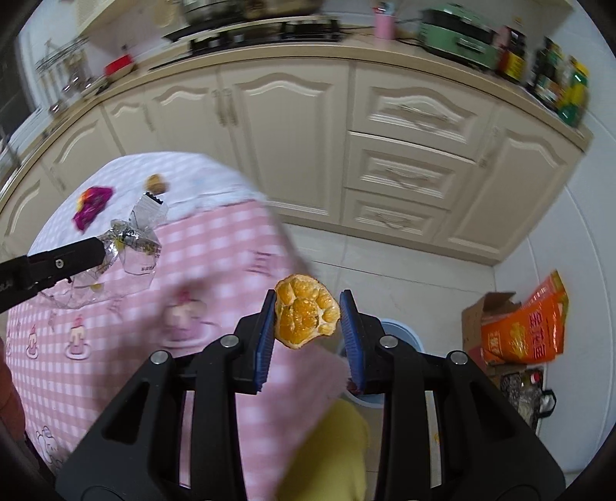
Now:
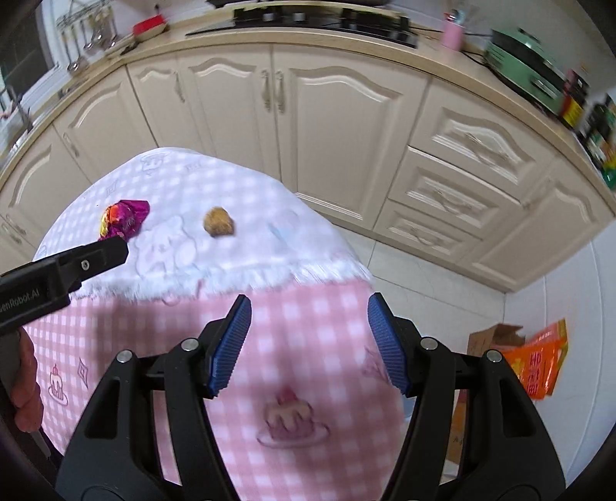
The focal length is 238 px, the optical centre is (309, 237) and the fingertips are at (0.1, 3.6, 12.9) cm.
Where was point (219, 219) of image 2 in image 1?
[156, 181]
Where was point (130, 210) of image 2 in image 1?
[99, 192]
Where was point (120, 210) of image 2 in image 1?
[91, 192]
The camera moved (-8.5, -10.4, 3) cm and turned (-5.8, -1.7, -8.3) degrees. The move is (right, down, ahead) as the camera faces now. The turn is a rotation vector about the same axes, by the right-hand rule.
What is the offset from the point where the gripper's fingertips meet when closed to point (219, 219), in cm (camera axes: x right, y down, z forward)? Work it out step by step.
Same point in image 1: (156, 181)
Lens distortion: too large to triangulate
Depth ~ 21.0 cm
Right of the camera ~ -8.4 cm
Down from the camera ~ -1.7 cm
Offset = (right, down, depth) - fingertips = (-8.4, -1.7, 21.0) - (0.1, 3.6, 12.9) = (-8.5, -5.3, 8.1) cm
Between the fingers? no
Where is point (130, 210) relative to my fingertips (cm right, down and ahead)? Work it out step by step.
Same point in image 1: (99, 192)
Lens distortion: too large to triangulate
Depth ~ 20.8 cm
Right of the camera ~ -19.9 cm
Down from the camera ~ -3.0 cm
Offset = (right, down, depth) - fingertips = (-19.9, -3.0, 20.8) - (0.1, 3.6, 12.9) = (-20.0, -6.6, 7.9) cm
Between the fingers? no
